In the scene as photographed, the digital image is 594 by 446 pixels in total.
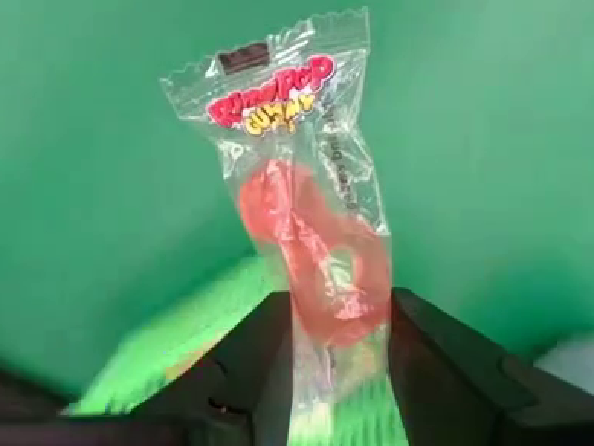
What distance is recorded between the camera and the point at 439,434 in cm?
7.7

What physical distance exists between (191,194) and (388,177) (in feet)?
0.268

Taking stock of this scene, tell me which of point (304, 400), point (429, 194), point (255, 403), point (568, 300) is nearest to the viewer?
point (255, 403)

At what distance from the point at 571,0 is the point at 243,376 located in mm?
163

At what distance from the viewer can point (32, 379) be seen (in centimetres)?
28.8

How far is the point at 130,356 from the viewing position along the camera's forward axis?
0.213 metres

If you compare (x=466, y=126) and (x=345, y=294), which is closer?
(x=345, y=294)

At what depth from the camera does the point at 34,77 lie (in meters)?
0.185

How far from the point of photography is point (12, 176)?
21.0 centimetres

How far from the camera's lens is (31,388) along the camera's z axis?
0.288 m

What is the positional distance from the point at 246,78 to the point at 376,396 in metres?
0.195

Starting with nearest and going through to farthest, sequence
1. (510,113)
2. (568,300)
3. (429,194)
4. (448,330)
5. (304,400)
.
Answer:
(448,330) → (304,400) → (510,113) → (429,194) → (568,300)

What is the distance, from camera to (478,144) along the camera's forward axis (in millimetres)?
191

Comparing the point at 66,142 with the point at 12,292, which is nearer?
the point at 66,142

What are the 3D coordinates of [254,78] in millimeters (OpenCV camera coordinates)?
(-8, -26, 92)

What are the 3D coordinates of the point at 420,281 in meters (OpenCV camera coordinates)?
(0.056, 0.027, 0.229)

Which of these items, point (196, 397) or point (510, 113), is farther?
point (510, 113)

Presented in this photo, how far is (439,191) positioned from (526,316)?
8.4 cm

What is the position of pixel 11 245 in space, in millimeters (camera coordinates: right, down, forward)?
(-135, 10, 231)

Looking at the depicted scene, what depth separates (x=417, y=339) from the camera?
0.084 m

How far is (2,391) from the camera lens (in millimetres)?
281

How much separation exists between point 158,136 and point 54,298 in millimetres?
113

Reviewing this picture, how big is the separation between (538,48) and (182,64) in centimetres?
12.3
